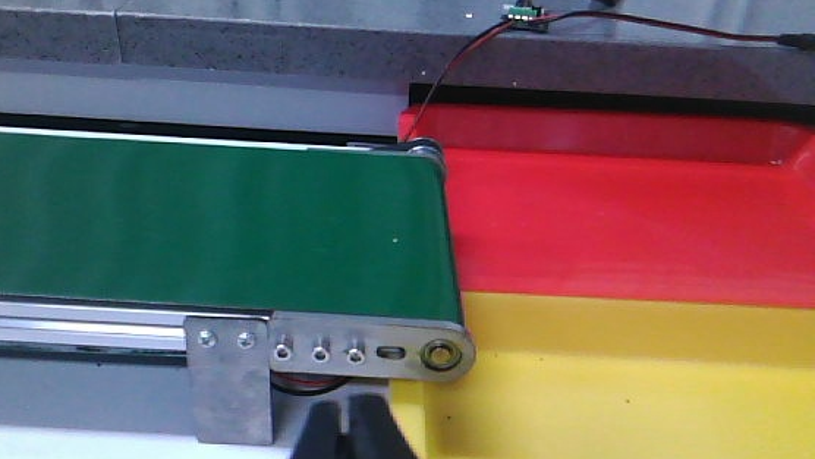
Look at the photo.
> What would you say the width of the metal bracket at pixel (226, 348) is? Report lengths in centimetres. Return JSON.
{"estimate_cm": 3.3}
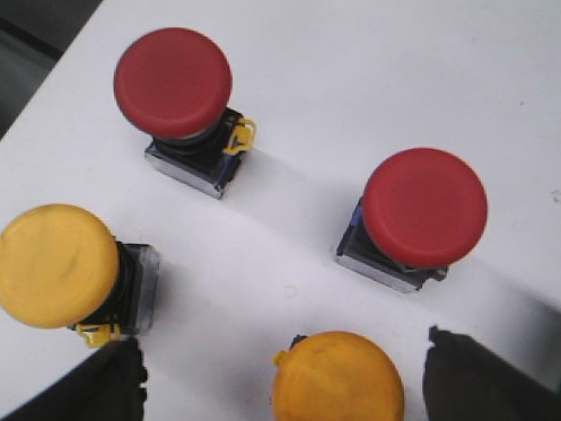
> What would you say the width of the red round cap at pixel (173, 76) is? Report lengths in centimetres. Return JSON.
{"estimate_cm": 3.7}
